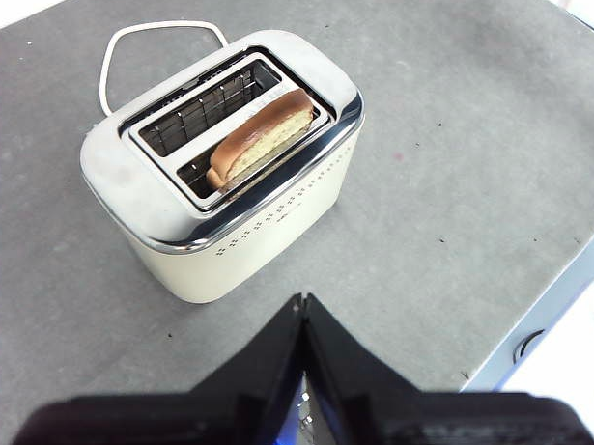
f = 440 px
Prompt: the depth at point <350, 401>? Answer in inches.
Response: Close to 2.7 inches.

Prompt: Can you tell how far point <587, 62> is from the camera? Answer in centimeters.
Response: I'd say 71.8 centimeters.

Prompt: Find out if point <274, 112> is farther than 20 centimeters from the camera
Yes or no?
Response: yes

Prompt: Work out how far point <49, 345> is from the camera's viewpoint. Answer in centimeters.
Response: The depth is 47.1 centimeters.

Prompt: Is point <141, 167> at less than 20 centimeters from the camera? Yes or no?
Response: no

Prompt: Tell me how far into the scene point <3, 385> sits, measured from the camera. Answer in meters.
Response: 0.451 meters from the camera.

